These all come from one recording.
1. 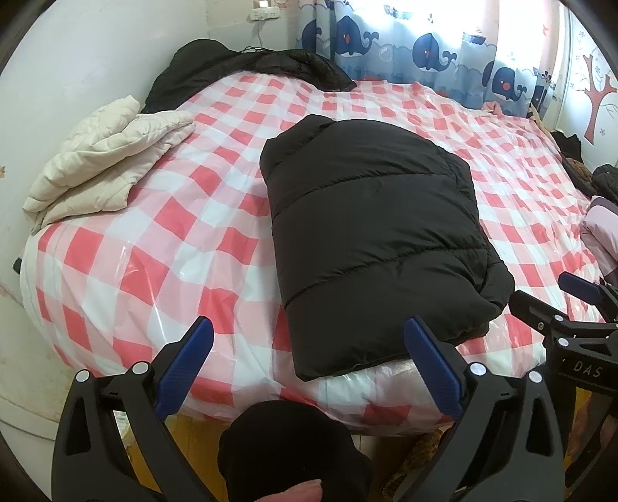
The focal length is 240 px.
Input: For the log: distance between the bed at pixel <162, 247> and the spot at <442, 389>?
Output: approx. 30.3 cm
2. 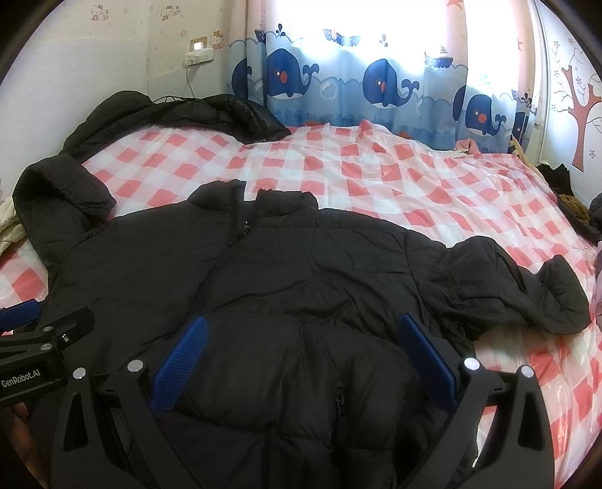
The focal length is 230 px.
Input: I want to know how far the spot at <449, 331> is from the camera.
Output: approx. 18.1 cm
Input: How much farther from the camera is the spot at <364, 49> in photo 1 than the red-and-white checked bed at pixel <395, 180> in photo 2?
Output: 24.5 cm
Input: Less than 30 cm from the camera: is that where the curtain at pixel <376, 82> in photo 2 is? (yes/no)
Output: no
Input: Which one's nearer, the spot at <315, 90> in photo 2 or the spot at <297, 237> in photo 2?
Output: the spot at <297, 237> in photo 2
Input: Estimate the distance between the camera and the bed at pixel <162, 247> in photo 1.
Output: approx. 26.0 cm
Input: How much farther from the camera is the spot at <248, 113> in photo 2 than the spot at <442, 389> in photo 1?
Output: 60.2 cm
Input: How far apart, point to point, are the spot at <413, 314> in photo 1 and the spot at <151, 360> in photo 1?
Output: approx. 25.9 cm
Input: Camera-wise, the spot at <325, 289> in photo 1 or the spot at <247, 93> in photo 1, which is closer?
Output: the spot at <325, 289> in photo 1
